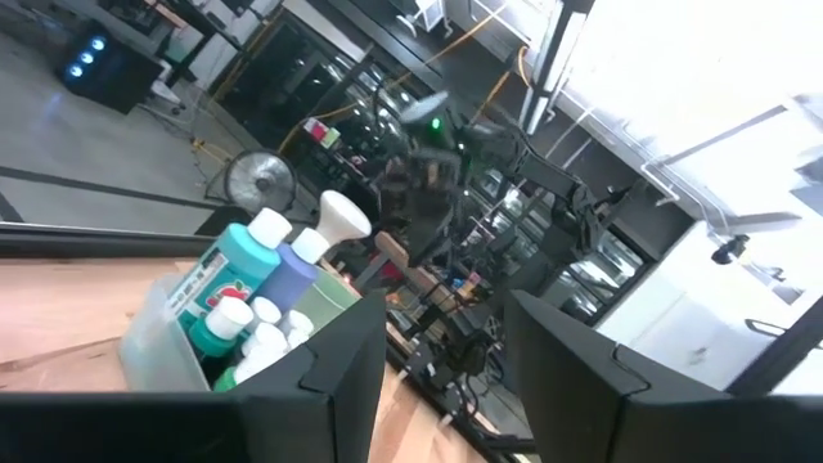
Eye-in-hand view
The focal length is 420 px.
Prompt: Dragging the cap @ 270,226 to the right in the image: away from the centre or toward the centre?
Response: toward the centre

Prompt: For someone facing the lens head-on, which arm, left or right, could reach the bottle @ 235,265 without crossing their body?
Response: right

